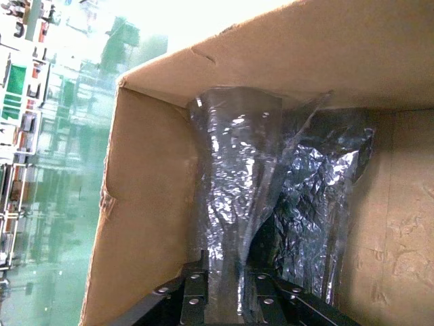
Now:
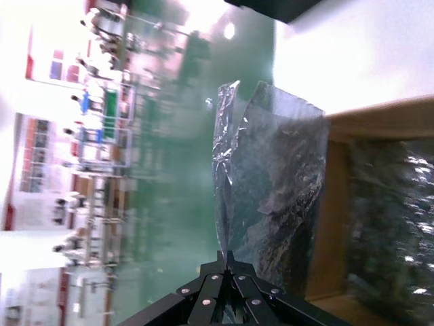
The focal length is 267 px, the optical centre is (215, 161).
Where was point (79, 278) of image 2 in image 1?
out of view
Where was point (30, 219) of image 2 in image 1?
out of view
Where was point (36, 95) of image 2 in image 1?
out of view
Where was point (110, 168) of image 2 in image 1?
[10, 155]
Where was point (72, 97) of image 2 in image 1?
out of view
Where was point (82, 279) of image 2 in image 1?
out of view
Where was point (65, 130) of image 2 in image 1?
out of view
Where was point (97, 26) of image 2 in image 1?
out of view
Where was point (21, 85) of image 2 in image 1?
out of view
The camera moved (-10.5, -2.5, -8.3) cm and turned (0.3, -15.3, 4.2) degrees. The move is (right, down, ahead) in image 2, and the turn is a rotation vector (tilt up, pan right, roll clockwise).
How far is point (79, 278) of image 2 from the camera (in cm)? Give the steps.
Match in image 1: out of view, so can't triangulate
Depth ≈ 578.9 cm
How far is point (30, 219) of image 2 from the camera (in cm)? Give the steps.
Match in image 1: out of view, so can't triangulate
Depth ≈ 619.5 cm
